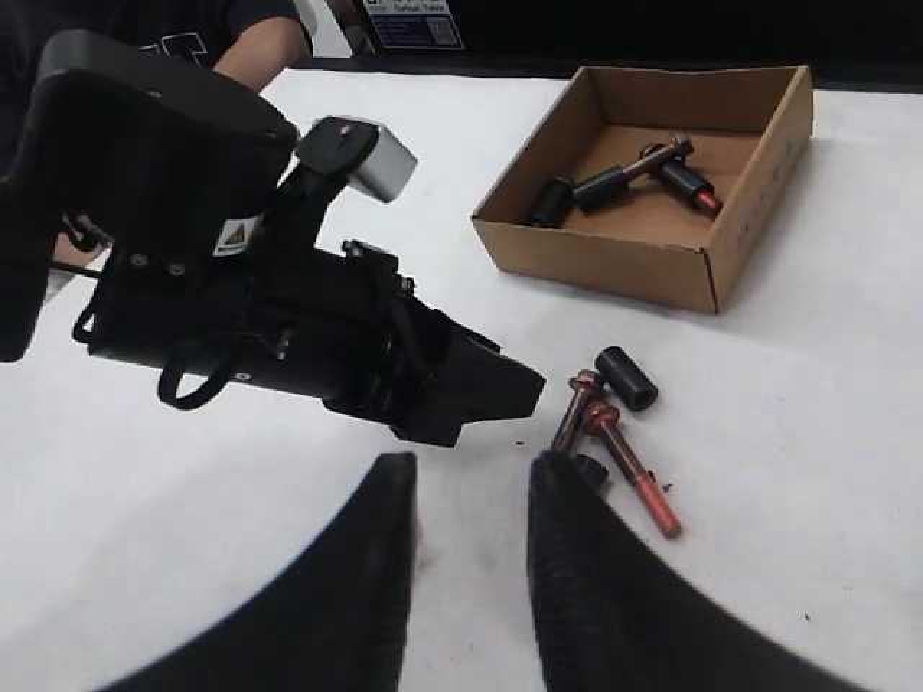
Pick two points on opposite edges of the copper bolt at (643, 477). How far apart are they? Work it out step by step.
True size ~ 7.4 cm
Opposite edges: (589, 404), (681, 527)
Size in the image = sqrt((681 - 589)**2 + (527 - 404)**2) = 154 px
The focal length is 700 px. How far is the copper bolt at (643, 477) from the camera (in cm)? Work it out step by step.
Distance from the camera = focal length * true size / size in the image = 700 * 7.4 / 154 = 33.6 cm
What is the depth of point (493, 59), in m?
0.653
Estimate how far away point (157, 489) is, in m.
0.466
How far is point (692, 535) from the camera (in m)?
0.319
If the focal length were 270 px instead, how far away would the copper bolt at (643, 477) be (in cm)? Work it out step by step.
Distance from the camera = focal length * true size / size in the image = 270 * 7.4 / 154 = 13.0 cm
